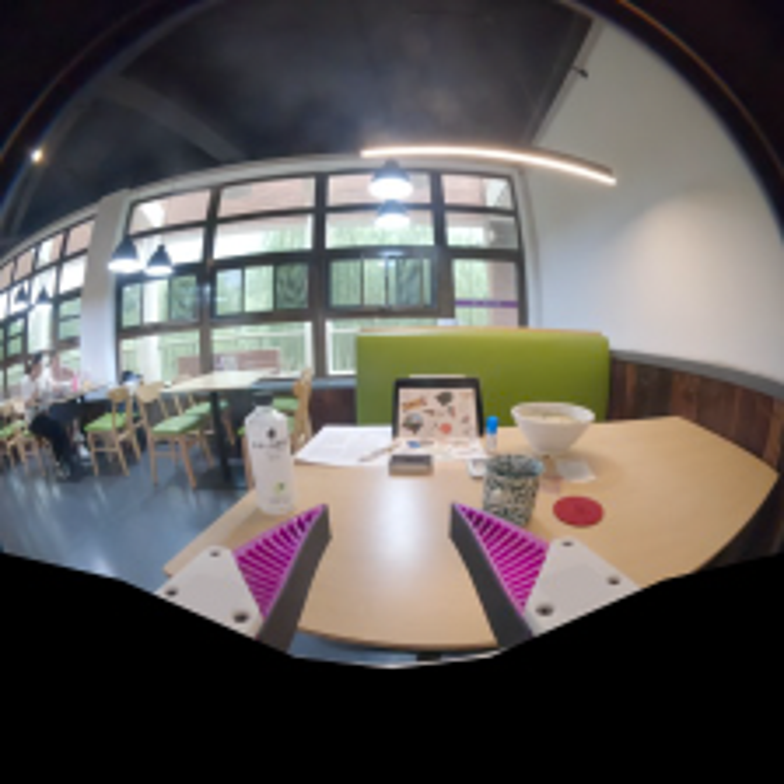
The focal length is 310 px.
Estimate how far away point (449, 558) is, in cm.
34.3
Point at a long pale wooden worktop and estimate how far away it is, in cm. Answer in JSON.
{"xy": [386, 579], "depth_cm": 31.0}
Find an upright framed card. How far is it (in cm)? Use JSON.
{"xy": [439, 414], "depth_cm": 84.1}
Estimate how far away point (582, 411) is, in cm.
64.2
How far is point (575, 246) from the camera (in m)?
2.029
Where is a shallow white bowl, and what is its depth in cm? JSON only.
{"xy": [551, 428], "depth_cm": 57.6}
